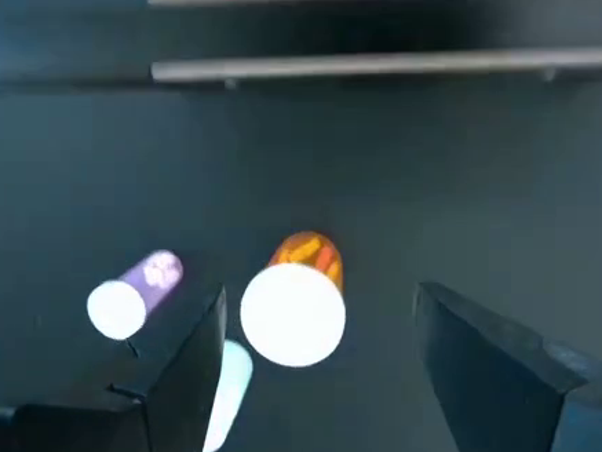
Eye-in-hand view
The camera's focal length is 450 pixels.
Prompt: farther from camera: point (10, 208) than point (259, 325)? (Y/N)
Response: Y

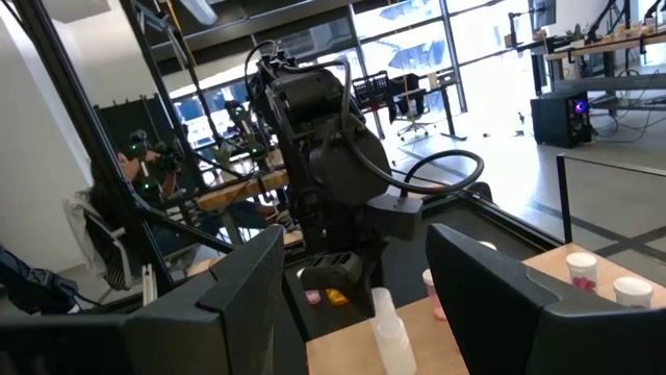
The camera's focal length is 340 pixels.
Prompt: farther from camera: point (633, 30) than point (468, 66)? (Y/N)
Response: N

